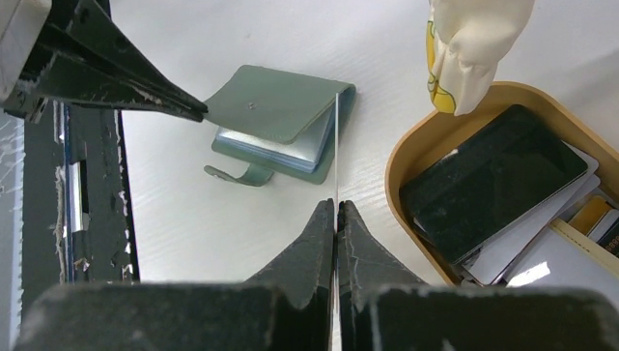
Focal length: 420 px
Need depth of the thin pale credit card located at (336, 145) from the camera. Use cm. It's roughly 29.2 centimetres from the lens.
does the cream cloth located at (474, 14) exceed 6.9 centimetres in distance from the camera yep
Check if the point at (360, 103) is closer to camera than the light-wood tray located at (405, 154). nope
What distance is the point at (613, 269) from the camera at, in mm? 183 millimetres or so.
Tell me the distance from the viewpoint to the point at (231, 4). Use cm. Around 38.8 centimetres.
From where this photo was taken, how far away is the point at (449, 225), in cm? 21.9 centimetres, roughly.
